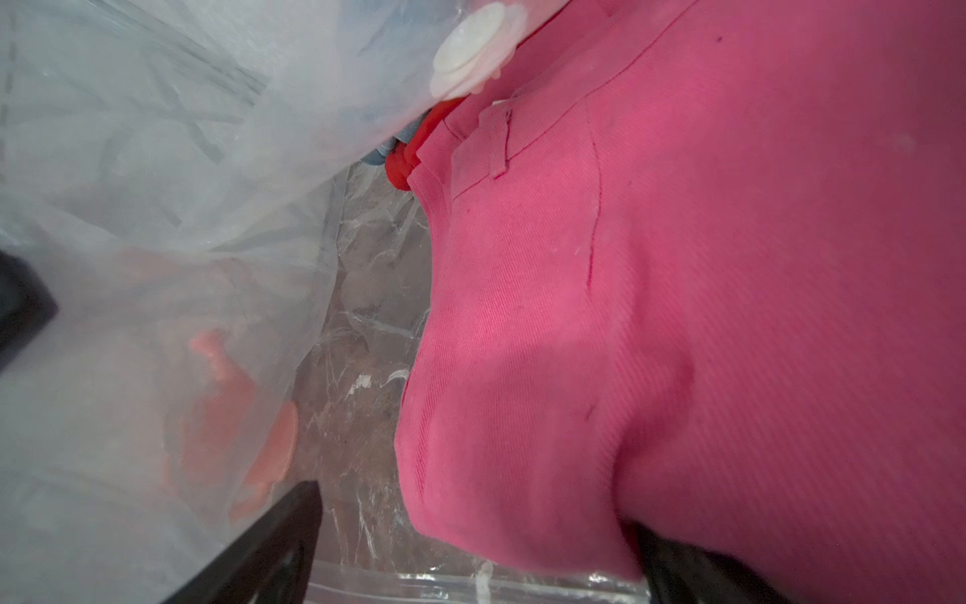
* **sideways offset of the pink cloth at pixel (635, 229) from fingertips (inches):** 1.9 to the right
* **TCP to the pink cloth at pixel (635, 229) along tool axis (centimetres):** 4.0
